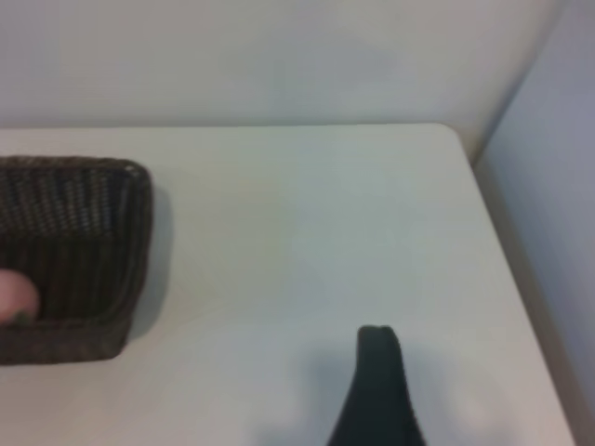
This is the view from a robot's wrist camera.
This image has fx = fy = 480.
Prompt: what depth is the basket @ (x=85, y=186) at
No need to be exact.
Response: Judging by eye, the basket @ (x=85, y=186) is 53 centimeters from the camera.

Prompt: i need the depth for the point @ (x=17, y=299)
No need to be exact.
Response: The z-distance from the camera to the point @ (x=17, y=299) is 48 centimeters.

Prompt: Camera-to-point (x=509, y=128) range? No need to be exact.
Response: Relative to the camera, point (x=509, y=128) sits at a depth of 70 centimeters.

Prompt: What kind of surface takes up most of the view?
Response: It is a plain, pale, flat surface like a tabletop.

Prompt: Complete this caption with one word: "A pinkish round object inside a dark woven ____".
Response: Basket

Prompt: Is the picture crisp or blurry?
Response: Somewhat blurry

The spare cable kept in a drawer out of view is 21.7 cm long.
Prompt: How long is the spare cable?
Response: 21.7 cm

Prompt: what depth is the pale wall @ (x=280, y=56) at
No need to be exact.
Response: The pale wall @ (x=280, y=56) lies at roughly 62 centimeters from the camera.

